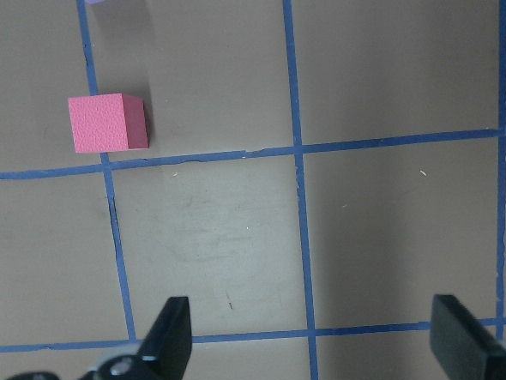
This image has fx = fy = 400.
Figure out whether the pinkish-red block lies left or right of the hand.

Left.

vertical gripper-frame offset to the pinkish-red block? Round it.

7 centimetres up.

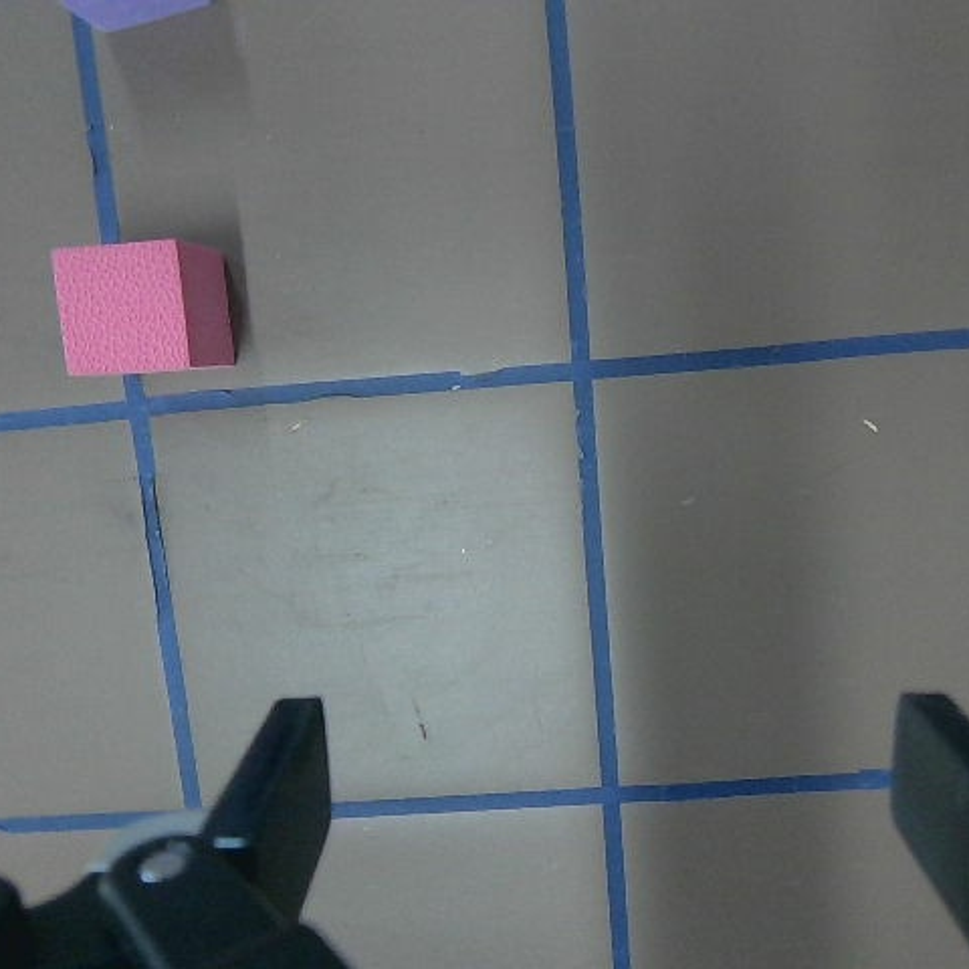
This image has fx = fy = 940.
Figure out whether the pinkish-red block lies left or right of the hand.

Left.

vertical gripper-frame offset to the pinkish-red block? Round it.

6 centimetres up.

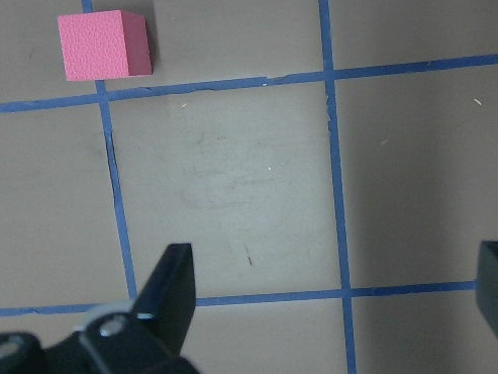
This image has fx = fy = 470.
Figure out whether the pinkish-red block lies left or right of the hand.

Left.

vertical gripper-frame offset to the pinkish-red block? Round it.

6 centimetres up.

